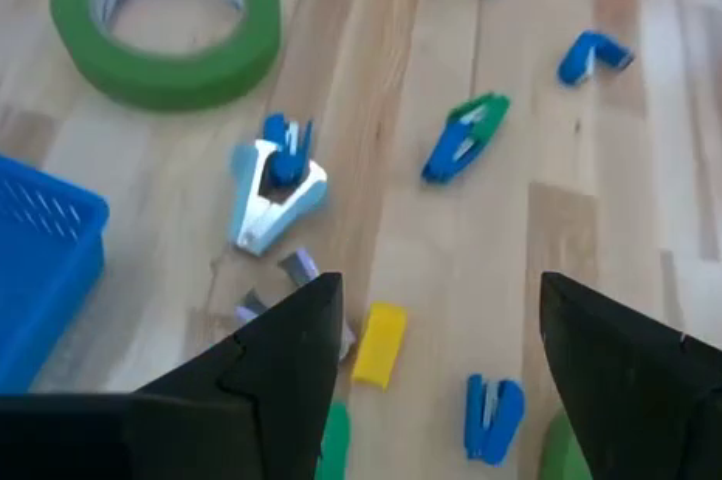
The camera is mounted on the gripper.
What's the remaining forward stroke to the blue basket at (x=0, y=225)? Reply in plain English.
Looking down the gripper's axis, the fingertips are behind the blue basket by 12 cm.
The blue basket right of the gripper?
No.
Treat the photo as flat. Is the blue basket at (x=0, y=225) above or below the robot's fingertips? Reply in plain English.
In the photo, the blue basket at (x=0, y=225) is above the robot's fingertips.
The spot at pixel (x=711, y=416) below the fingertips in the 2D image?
Yes.
